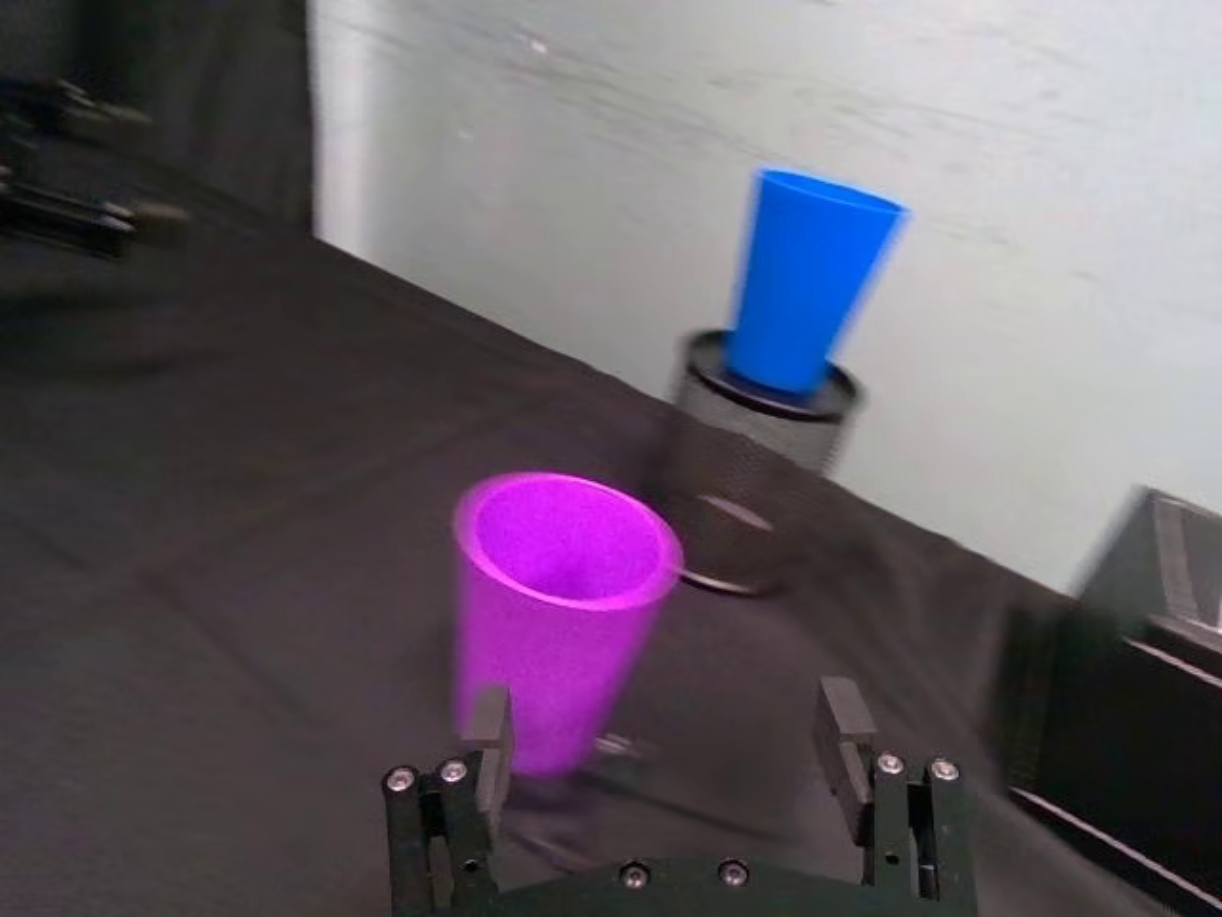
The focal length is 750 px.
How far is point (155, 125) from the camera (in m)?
0.80
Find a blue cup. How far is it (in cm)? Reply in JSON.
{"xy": [821, 234], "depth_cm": 28.9}
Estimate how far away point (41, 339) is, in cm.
41.2
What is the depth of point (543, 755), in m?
0.24
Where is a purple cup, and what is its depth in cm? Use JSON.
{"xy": [569, 564], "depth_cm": 26.4}
